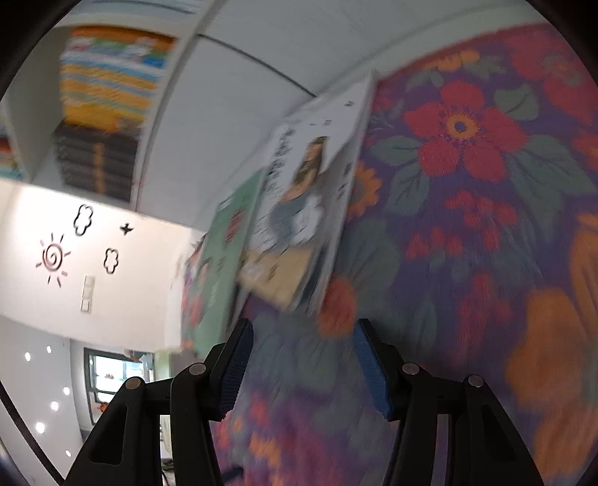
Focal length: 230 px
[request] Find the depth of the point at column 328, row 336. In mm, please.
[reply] About 135 millimetres
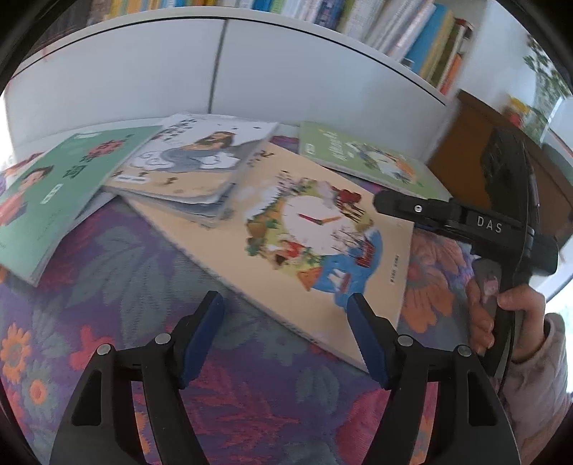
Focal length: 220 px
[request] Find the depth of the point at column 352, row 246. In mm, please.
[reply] About 161 millimetres
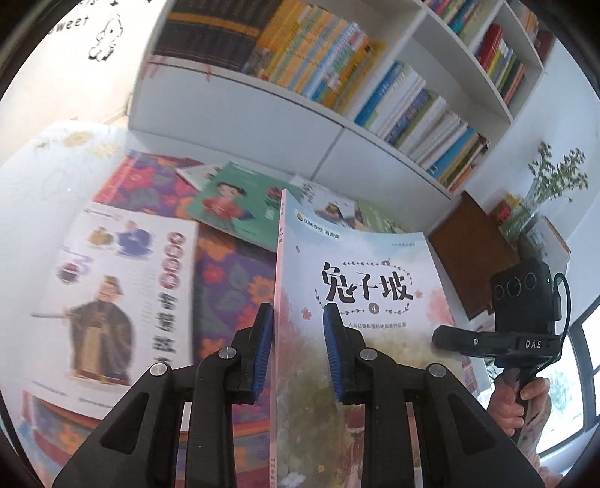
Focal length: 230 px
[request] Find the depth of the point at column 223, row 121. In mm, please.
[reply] About 428 millimetres
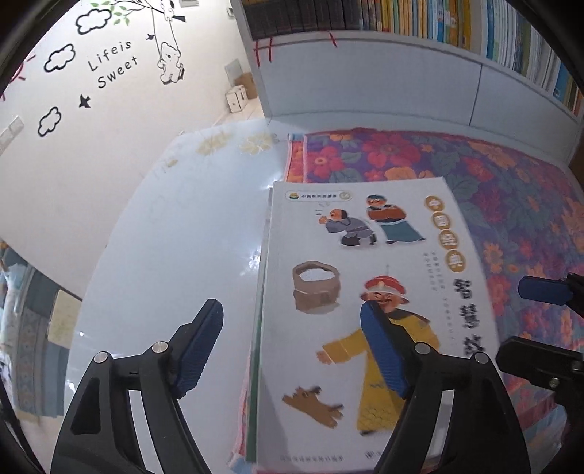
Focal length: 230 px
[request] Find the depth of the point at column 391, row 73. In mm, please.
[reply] About 318 millimetres
